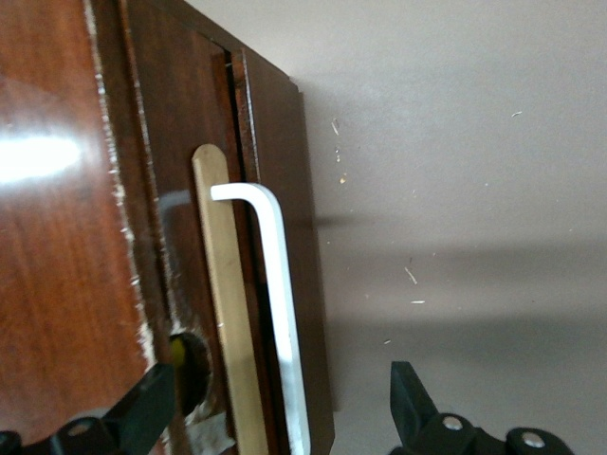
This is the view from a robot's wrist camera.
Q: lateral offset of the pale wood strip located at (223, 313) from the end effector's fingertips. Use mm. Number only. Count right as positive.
-30
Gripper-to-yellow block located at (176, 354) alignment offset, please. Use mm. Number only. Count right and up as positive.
-44, 12
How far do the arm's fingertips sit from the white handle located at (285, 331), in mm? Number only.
20
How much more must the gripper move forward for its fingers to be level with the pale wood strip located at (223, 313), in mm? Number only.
16
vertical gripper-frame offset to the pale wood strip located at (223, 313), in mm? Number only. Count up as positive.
21
